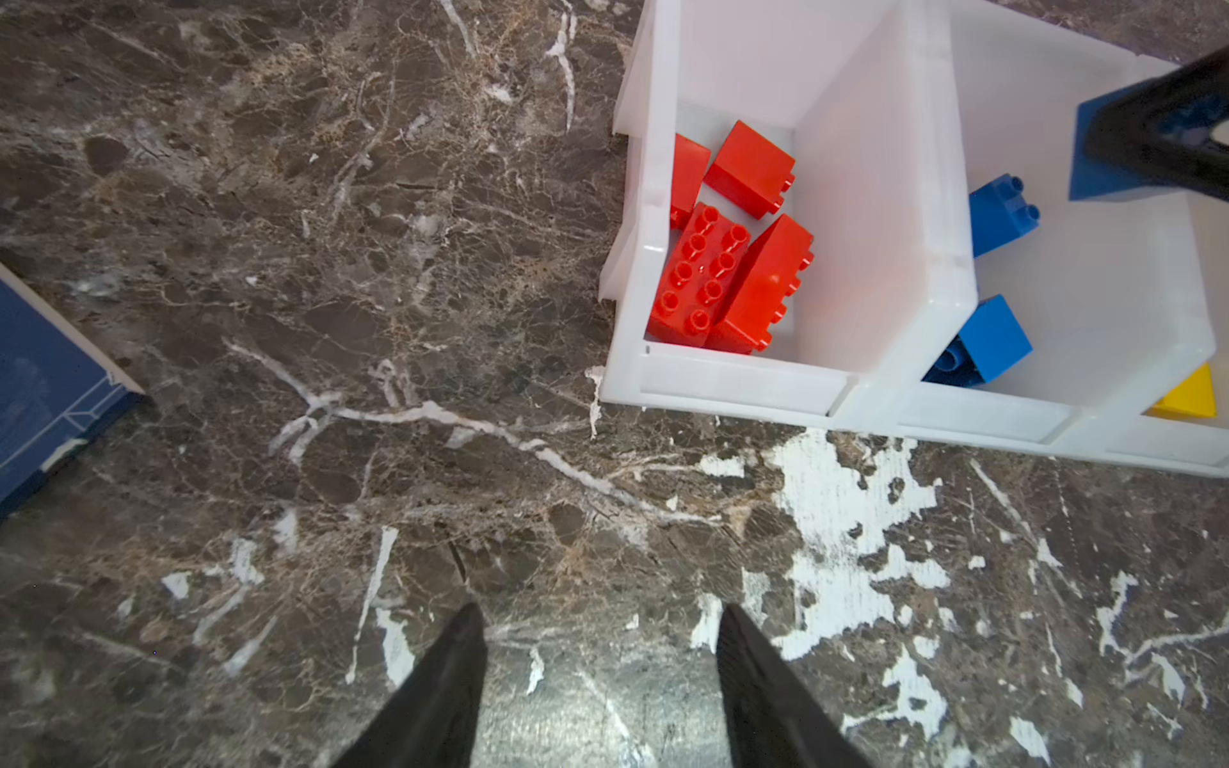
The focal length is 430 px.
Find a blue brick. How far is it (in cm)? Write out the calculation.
Pixel: (1005, 217)
Edge pixels: (983, 186), (1010, 241)
Apparent size = √((1010 − 983)² + (241 − 186)²) = 61 px
Actual size ≈ 3.1 cm
Distance = focal length × actual size ÷ apparent size = 430 × 3.1 ÷ 61 = 21.9 cm
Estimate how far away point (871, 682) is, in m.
0.210
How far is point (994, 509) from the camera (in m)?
0.241
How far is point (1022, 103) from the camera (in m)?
0.228
